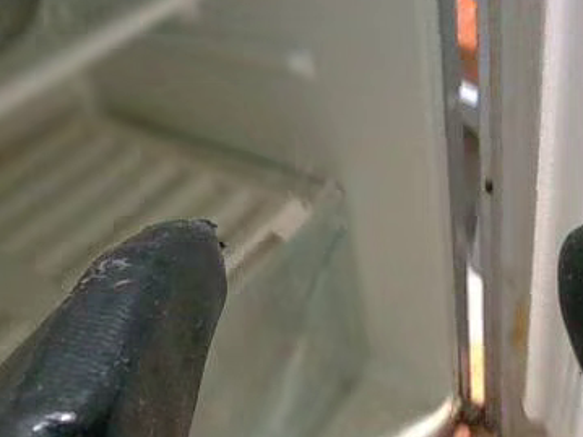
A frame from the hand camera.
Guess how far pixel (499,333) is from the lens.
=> About 48.4 cm.
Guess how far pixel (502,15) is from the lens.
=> About 31.6 cm.
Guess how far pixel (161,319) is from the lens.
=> About 7.4 cm.
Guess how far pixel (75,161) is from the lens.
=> About 49.6 cm.
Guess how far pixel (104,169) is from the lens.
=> About 48.2 cm.
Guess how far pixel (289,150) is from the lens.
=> About 47.1 cm.
